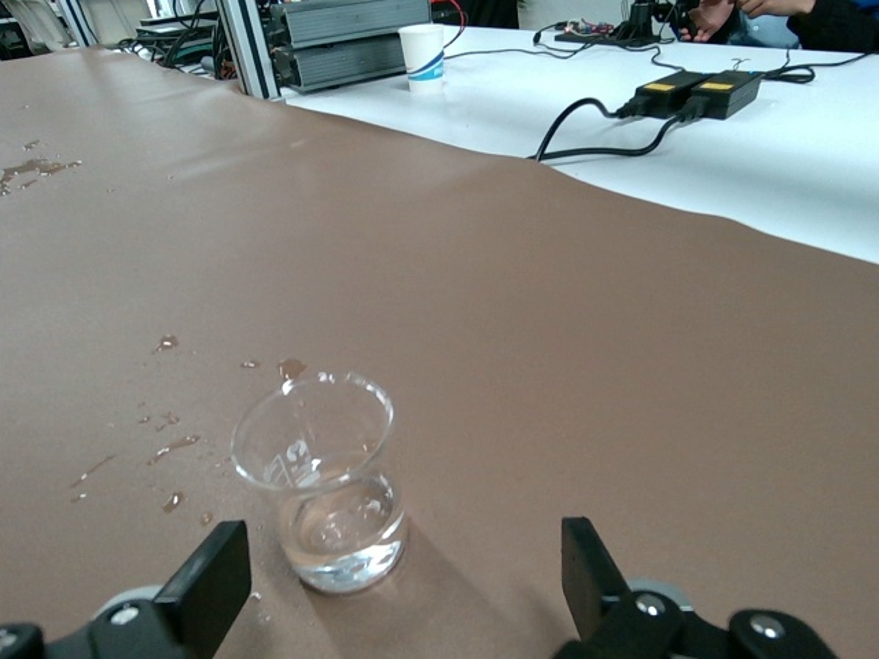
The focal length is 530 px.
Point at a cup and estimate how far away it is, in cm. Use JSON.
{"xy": [309, 442], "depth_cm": 21.9}
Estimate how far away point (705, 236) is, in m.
0.359
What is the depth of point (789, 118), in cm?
57.0
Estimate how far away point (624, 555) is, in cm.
18.7
